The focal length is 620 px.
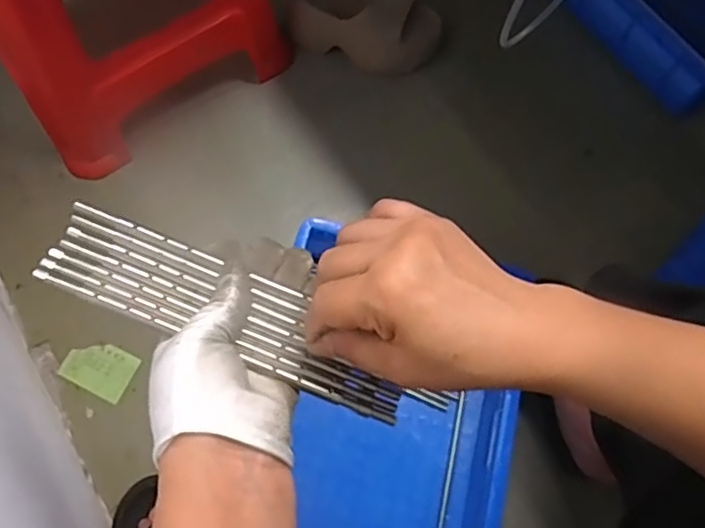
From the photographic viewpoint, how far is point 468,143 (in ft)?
3.150

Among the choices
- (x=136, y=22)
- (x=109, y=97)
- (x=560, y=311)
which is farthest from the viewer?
(x=136, y=22)

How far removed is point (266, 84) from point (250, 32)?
0.118 metres

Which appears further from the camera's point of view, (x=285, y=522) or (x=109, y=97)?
(x=109, y=97)

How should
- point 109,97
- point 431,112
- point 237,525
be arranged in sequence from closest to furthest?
point 237,525, point 109,97, point 431,112

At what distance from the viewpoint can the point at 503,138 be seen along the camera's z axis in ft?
3.108

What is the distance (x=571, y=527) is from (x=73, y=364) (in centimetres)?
65.7

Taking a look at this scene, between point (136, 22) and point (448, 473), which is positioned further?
point (136, 22)

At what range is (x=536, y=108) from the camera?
94.2 cm

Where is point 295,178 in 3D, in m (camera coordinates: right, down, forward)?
(-0.086, -0.129, 0.918)

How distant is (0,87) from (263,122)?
43.8 centimetres

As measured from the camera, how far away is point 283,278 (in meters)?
0.369

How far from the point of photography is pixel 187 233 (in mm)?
886

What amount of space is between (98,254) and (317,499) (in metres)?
0.523

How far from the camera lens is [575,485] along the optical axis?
0.799 meters

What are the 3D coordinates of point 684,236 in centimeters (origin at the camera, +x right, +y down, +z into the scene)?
(44.9, -3.9, 86.7)

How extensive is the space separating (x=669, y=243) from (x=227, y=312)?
2.427ft

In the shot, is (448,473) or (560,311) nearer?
(560,311)

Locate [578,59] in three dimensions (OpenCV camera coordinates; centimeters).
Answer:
(35.4, -32.3, 97.7)

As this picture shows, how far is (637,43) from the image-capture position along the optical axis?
0.970 metres

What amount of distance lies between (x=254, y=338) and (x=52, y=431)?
0.513 metres

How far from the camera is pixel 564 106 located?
93.2cm

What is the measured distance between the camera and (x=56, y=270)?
33.7cm
